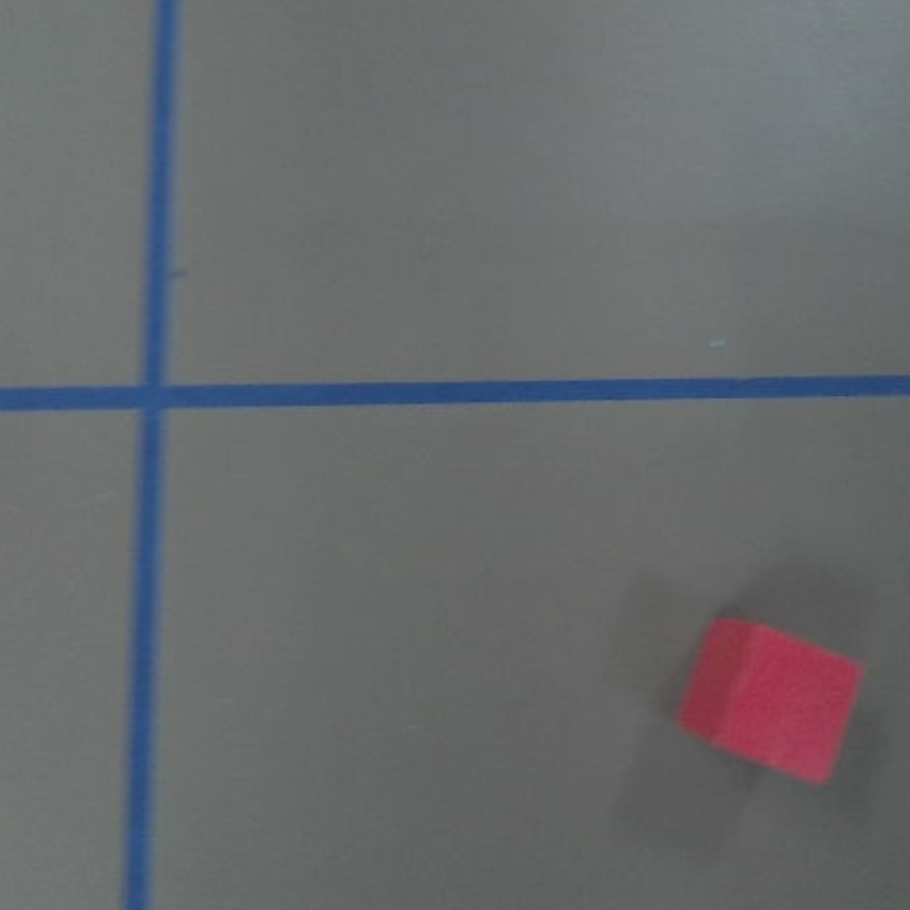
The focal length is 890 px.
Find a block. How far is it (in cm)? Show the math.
Location: (768, 697)
Endpoints: (695, 669), (844, 725)
Size in the image = √((844 − 695)² + (725 − 669)²) = 159 px
Physical size ≈ 6.5 cm
Distance = focal length × physical size ÷ size in the image = 890 × 6.5 ÷ 159 = 36.4 cm
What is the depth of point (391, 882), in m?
0.365
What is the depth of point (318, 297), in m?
0.390
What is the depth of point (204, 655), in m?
0.362
